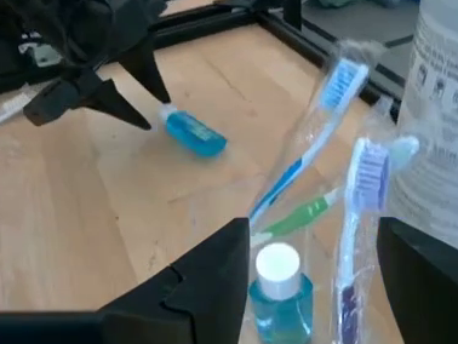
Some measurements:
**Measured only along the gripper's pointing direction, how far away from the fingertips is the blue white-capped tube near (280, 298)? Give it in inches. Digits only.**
2.7

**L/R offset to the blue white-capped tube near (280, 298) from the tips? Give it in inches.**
left by 0.3

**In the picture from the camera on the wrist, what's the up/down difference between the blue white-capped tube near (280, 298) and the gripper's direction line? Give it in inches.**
down by 3.1

